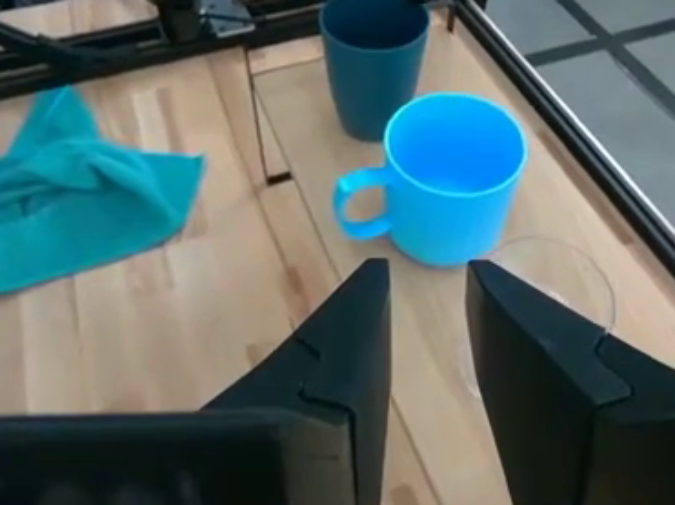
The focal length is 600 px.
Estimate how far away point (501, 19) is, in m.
2.343
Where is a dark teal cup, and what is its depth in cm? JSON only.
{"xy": [375, 24], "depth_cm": 45.6}
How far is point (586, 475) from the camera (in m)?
0.064
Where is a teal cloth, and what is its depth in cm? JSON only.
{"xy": [84, 200], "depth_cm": 60.7}
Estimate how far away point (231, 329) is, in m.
0.534
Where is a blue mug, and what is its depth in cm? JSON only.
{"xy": [455, 146], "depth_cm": 41.2}
